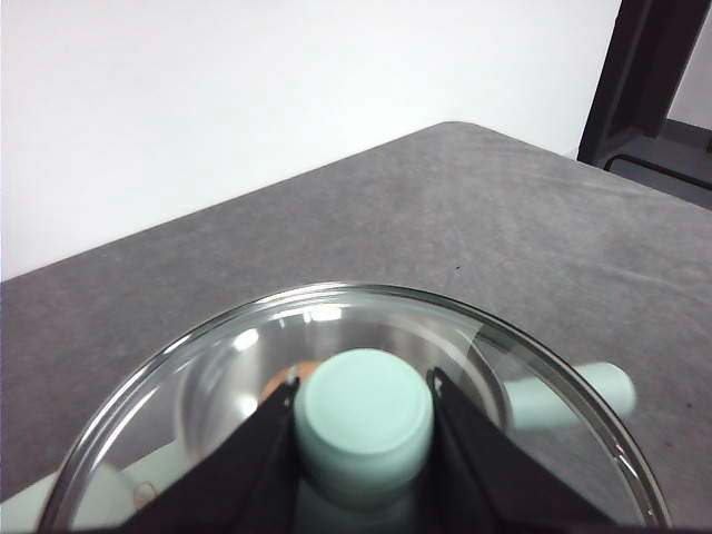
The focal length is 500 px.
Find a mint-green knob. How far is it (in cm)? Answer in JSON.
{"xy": [364, 405], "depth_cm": 10.6}
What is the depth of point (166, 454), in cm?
15.6
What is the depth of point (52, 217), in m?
0.516
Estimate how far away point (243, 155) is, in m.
0.648
